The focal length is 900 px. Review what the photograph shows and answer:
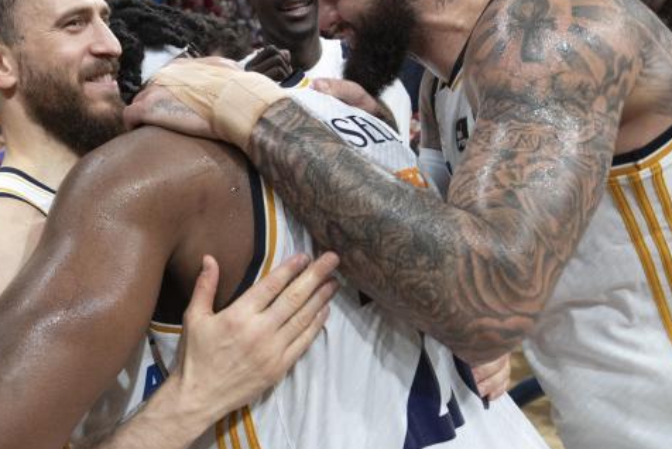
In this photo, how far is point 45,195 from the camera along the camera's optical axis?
1738 millimetres

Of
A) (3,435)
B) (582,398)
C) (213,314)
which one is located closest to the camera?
(3,435)

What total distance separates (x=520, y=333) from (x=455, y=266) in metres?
0.16

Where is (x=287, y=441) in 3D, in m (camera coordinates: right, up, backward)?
(-0.08, -0.33, -1.40)

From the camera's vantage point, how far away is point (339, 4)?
1823 millimetres

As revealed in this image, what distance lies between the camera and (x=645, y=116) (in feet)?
5.19

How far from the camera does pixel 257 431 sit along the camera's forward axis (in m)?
1.42

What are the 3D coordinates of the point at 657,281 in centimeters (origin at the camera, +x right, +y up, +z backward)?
(57, -10, -165)

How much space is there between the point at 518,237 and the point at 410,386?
326mm

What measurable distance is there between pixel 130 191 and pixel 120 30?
99cm

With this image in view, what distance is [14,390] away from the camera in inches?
44.5

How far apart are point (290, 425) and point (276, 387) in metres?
0.06

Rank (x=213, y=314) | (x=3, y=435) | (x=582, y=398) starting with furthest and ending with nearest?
(x=582, y=398)
(x=213, y=314)
(x=3, y=435)

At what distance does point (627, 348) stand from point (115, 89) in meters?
1.19

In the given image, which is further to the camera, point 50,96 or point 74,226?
point 50,96

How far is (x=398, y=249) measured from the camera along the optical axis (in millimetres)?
1240

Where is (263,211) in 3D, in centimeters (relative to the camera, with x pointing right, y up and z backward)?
(-11, 2, -132)

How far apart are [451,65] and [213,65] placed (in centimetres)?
62

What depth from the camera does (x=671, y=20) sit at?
998 inches

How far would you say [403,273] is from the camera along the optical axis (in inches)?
48.9

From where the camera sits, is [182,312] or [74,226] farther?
[182,312]

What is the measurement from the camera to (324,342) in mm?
1406

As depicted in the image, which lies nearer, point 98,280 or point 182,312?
point 98,280
